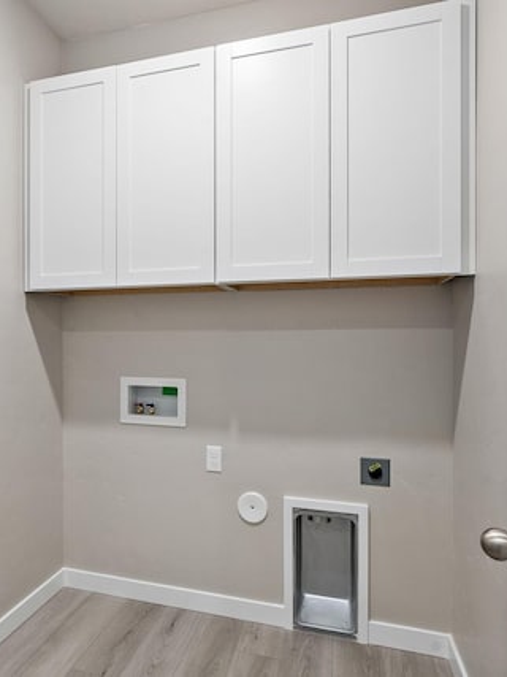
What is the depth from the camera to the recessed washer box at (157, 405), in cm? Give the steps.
Edge pixels: (120, 401), (186, 401)
Real size parallel to the image plane ≈ 30.8 cm
Size in pixels = 186 - 120 = 66 px
Focal length ≈ 470 px
Depth = focal length × real size / size in pixels = 470 × 30.8 / 66 = 219.3 cm
